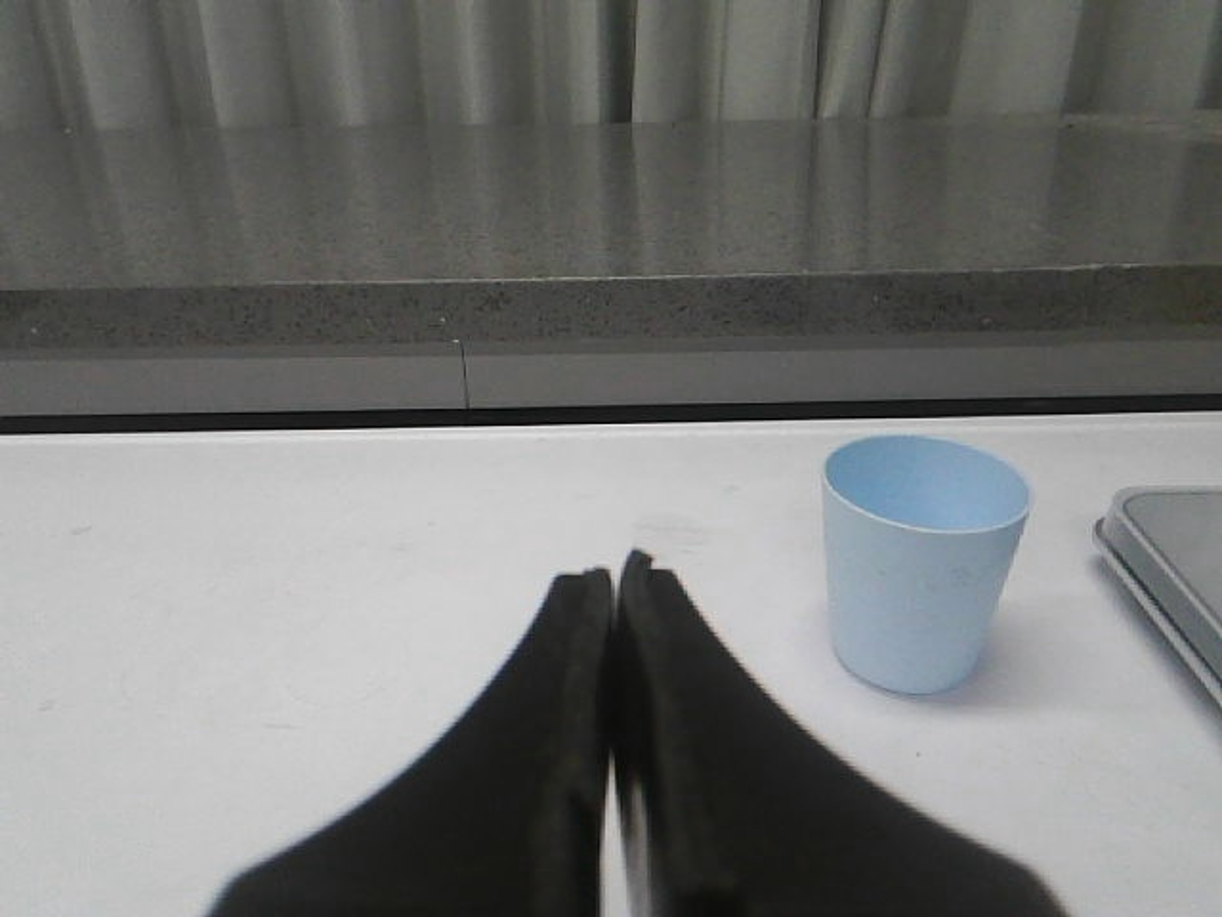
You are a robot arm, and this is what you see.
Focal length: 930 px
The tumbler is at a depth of 0.333 meters.
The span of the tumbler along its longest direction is 0.103 meters.
